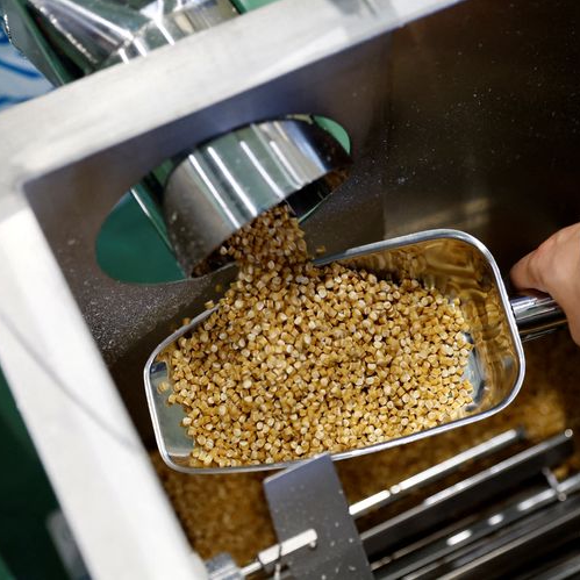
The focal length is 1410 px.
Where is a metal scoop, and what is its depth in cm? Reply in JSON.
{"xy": [435, 271], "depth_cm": 87.6}
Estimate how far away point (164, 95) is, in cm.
72.5
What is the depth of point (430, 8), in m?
0.74
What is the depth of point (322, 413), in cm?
87.4
